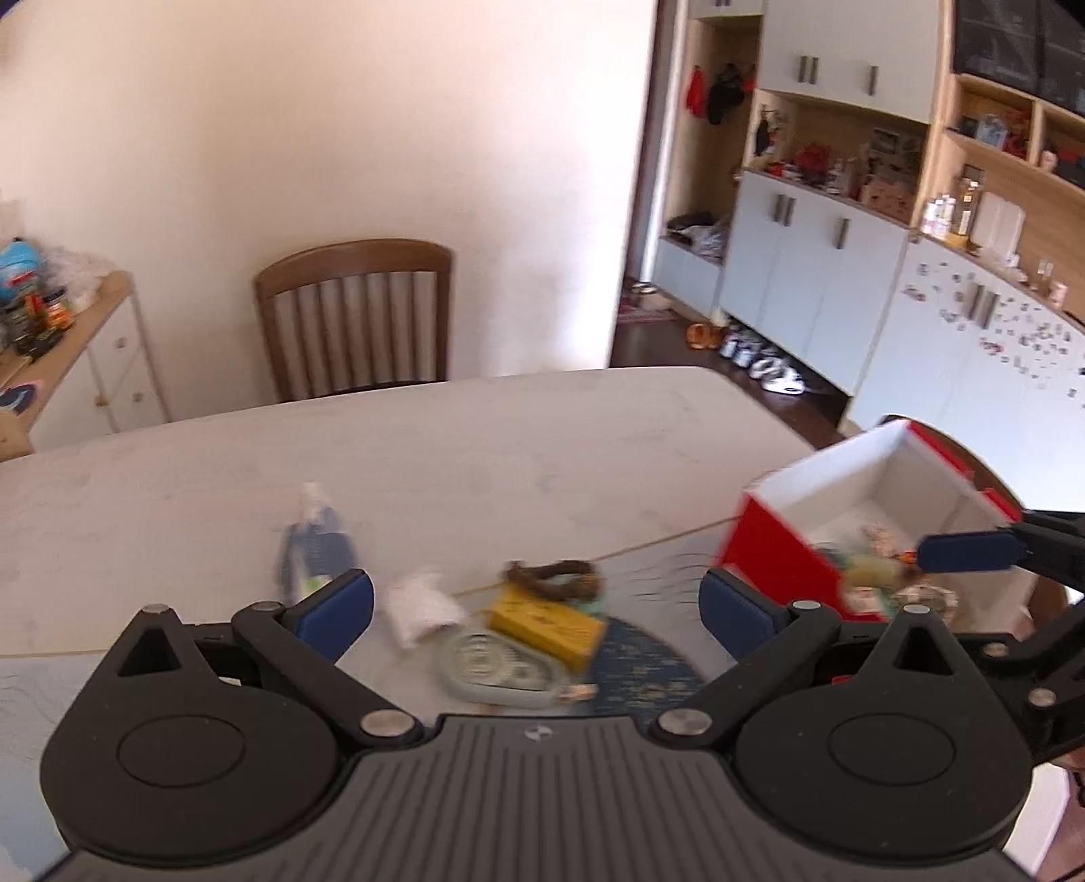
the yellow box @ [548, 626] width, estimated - 3.4 centimeters
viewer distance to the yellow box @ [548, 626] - 31.5 centimeters
